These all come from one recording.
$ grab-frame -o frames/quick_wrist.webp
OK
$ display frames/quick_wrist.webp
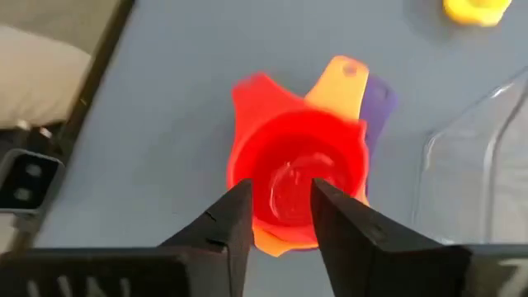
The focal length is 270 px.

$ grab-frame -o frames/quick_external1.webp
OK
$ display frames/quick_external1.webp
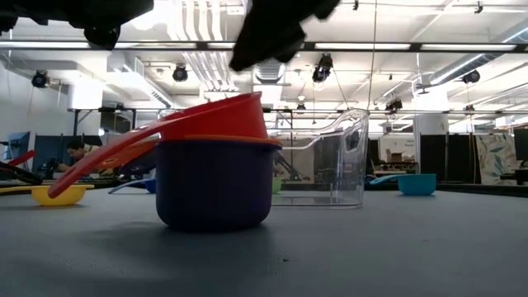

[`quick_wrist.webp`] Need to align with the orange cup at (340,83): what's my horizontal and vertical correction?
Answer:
right by 3.6 centimetres, then up by 3.6 centimetres
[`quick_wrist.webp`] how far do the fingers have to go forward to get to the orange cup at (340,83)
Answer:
about 7.0 centimetres
